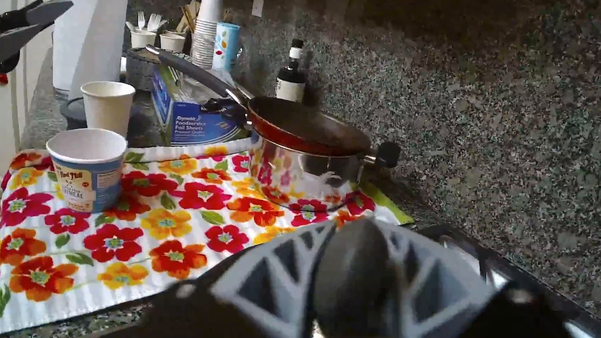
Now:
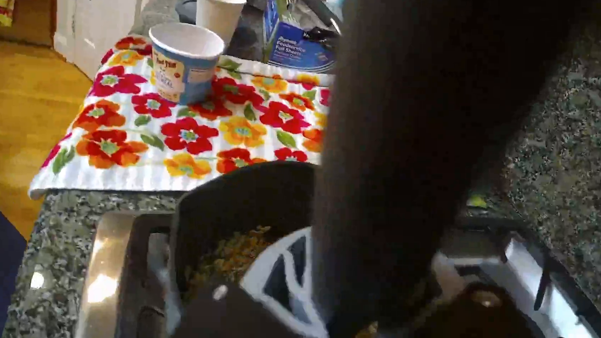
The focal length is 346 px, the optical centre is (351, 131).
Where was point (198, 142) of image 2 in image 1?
[125, 247]
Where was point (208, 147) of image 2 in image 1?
[137, 249]
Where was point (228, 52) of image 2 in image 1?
[129, 145]
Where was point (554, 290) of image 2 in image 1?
[493, 273]
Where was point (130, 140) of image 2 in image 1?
[57, 264]
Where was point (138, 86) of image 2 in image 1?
[47, 205]
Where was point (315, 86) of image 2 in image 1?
[225, 156]
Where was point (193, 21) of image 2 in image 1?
[83, 122]
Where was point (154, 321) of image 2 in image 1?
out of view
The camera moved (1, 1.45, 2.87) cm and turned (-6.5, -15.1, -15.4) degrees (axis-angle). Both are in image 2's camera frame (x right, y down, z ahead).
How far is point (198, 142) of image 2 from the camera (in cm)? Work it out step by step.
In image 1: (125, 247)
Lens distortion: too large to triangulate
Estimated depth ≈ 40.3 cm
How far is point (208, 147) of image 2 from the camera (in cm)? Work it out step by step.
In image 1: (137, 249)
Lens distortion: too large to triangulate
Estimated depth ≈ 40.1 cm
